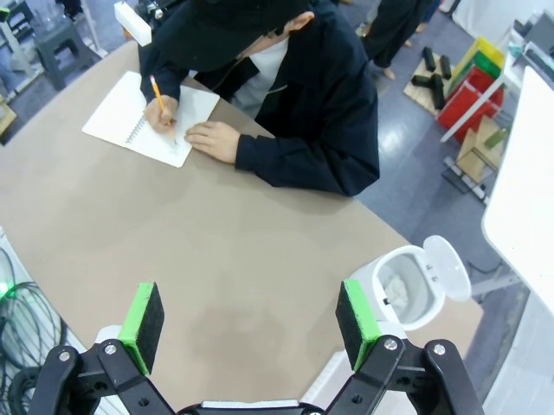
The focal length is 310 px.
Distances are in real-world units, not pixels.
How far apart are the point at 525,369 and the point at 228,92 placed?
77.13 inches

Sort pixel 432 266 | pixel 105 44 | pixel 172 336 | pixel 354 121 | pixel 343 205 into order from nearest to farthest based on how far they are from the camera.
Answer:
pixel 432 266 < pixel 172 336 < pixel 354 121 < pixel 343 205 < pixel 105 44

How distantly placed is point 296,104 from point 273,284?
0.39 metres

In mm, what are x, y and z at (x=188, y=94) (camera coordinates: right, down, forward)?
(-214, -292, 706)

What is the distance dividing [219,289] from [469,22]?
3.80 metres

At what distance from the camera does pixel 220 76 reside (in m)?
0.75

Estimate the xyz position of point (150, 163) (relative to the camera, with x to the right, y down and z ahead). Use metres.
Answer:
(-0.271, -0.110, 0.633)

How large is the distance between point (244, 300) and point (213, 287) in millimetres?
62

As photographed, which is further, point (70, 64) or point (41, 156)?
point (70, 64)

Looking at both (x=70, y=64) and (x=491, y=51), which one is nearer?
(x=70, y=64)

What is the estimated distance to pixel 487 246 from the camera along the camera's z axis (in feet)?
5.59

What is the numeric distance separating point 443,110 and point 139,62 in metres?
1.96

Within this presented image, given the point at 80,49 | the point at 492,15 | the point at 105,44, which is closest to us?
the point at 80,49

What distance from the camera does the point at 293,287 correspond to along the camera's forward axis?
586 mm

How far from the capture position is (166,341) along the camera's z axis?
521 millimetres

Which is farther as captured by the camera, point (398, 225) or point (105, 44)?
point (105, 44)

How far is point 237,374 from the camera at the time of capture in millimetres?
518

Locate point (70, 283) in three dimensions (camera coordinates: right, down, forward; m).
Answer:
(-0.411, 0.135, 0.525)

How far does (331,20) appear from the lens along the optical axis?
525 mm

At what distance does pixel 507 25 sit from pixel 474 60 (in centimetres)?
137.9

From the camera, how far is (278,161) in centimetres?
60.8

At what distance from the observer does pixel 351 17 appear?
2.24 meters

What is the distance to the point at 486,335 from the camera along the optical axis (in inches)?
59.24
